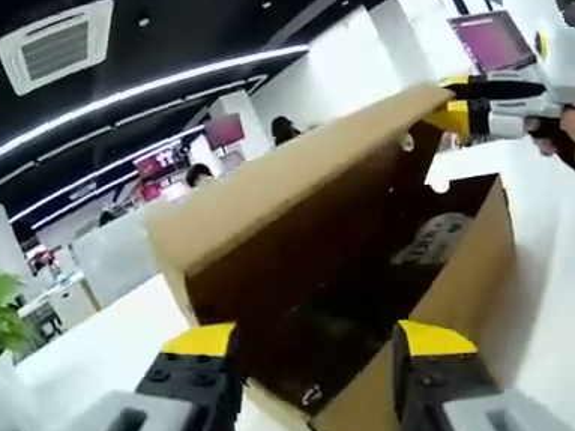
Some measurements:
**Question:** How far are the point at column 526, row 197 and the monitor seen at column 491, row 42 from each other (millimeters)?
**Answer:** 652

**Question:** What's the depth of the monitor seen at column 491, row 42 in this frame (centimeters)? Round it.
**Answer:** 70

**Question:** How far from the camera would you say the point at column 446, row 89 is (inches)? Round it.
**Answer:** 11

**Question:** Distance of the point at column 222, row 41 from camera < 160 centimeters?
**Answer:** No

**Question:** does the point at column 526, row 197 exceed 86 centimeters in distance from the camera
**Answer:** No

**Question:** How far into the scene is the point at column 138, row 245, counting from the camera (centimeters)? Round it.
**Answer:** 110

